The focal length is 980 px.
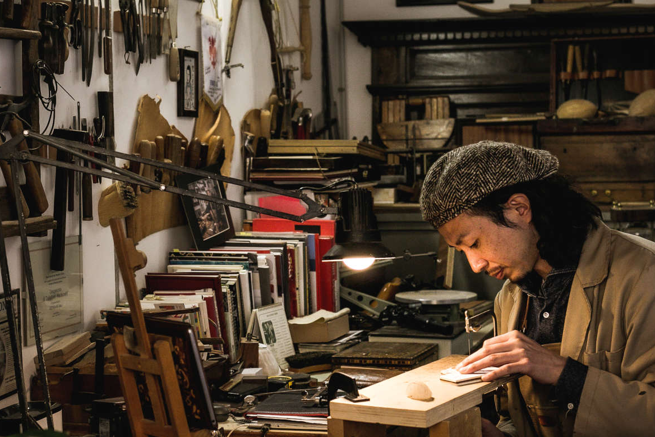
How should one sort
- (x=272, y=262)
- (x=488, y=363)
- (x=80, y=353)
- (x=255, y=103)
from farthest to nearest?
1. (x=255, y=103)
2. (x=272, y=262)
3. (x=80, y=353)
4. (x=488, y=363)

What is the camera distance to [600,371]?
2632 mm

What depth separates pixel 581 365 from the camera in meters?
2.66

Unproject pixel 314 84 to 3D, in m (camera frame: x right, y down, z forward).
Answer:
(-0.09, -0.96, 7.09)

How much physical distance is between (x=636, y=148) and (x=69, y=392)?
16.4 feet

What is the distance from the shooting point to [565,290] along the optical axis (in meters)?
2.93

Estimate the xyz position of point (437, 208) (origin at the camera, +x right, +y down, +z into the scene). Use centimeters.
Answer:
(32, -3, 284)

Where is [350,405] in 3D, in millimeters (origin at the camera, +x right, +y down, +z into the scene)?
(59, 478, 2495)

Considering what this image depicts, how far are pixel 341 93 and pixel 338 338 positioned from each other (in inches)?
147

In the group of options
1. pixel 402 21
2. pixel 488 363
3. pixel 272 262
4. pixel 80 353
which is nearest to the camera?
pixel 488 363

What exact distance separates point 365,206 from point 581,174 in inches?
163

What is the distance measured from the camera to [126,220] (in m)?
3.88

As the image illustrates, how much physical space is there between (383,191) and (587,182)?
158 cm

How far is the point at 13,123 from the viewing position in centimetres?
299

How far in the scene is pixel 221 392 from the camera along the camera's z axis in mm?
3315

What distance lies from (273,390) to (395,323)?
1.36 meters

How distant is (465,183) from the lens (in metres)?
2.79

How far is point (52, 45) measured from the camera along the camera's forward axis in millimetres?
3260

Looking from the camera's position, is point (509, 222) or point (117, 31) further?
point (117, 31)

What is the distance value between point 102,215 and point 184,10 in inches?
50.5

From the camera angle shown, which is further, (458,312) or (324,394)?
(458,312)

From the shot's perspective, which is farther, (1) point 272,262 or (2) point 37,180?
(1) point 272,262

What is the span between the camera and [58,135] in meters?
3.34
